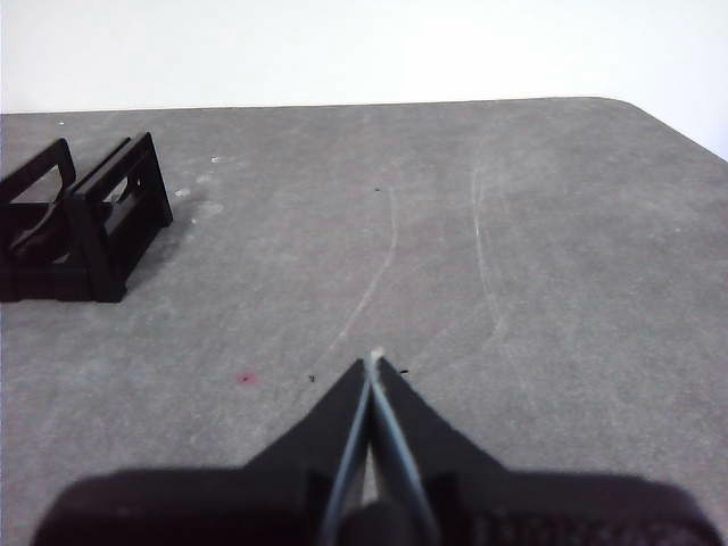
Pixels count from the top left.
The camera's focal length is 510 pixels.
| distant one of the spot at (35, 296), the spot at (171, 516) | the spot at (35, 296) |
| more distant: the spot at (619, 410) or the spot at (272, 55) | the spot at (272, 55) |
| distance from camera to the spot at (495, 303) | 0.35 m |
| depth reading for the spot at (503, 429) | 0.26 m |
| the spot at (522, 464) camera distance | 0.24 m |
